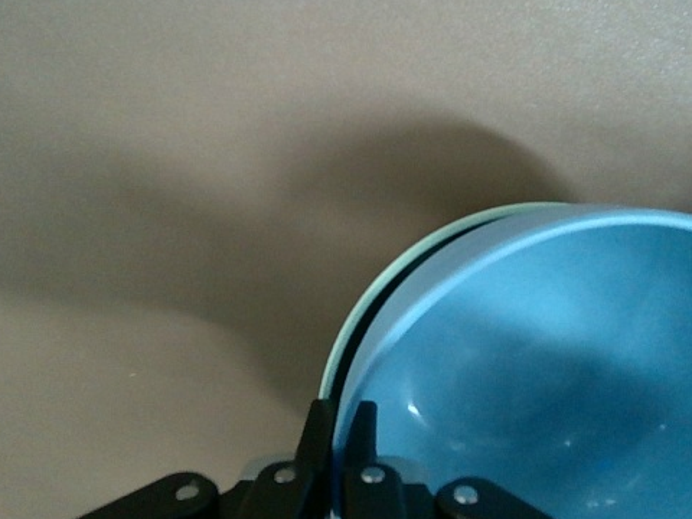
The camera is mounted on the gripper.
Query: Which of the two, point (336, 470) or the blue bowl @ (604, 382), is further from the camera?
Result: The blue bowl @ (604, 382).
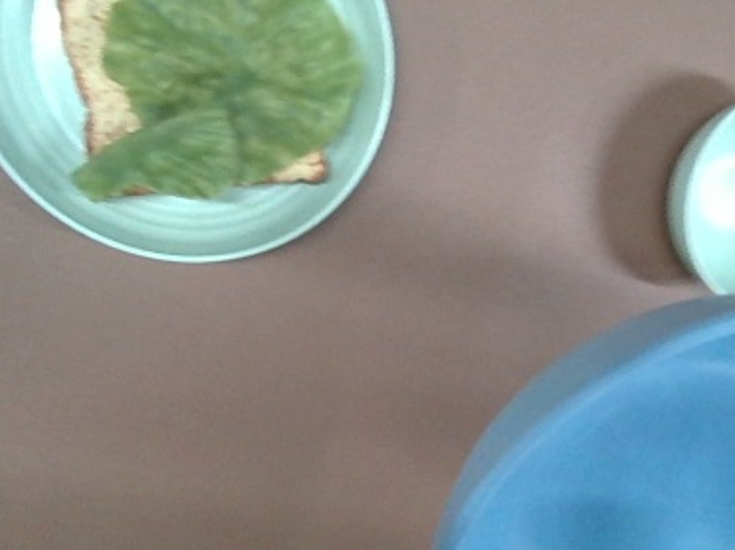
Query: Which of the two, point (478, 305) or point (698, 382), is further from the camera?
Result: Point (478, 305).
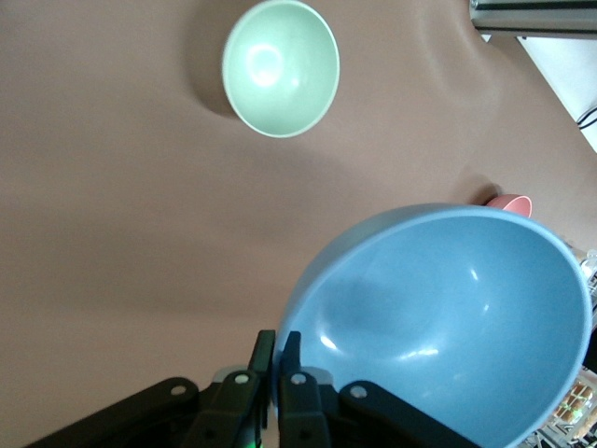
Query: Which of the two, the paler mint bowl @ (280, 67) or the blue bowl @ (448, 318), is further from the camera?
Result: The paler mint bowl.
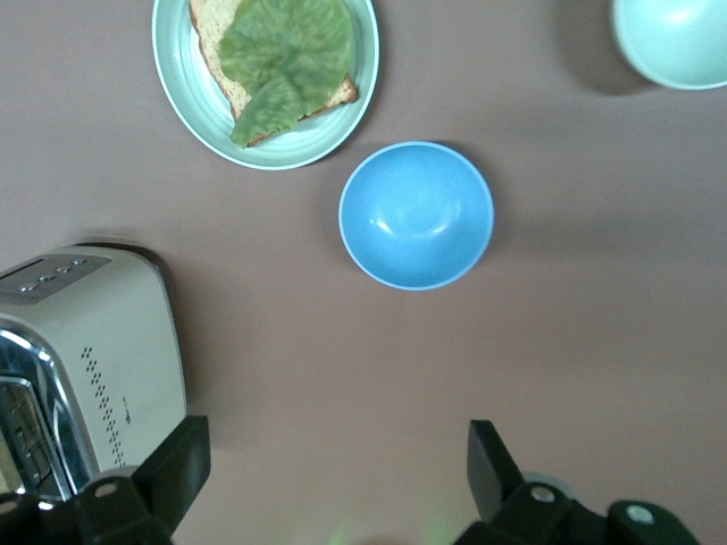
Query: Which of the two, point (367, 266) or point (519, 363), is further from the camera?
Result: Point (519, 363).
